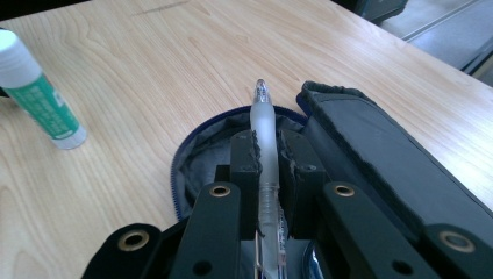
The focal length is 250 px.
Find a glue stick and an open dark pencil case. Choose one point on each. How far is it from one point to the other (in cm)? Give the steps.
Glue stick: pixel (41, 98), depth ≈ 17.5 cm
Open dark pencil case: pixel (373, 152), depth ≈ 17.6 cm
Gap across the image ≈ 23.5 cm
Depth gap = 17.6 - 17.5 = 0.1 cm
Straight-line distance = sqrt(gap across the image^2 + depth gap^2) = sqrt(23.5^2 + 0.1^2) = 23.5 cm
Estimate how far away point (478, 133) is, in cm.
25.5
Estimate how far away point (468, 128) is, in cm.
25.8
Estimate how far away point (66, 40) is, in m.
0.311
